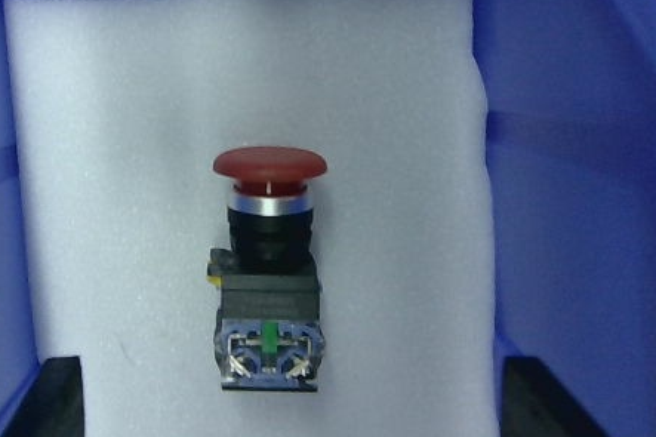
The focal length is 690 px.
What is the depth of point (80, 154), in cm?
25.7
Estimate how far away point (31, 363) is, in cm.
25.9
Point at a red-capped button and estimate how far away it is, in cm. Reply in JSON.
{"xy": [265, 172], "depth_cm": 23.0}
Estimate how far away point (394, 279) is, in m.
0.257
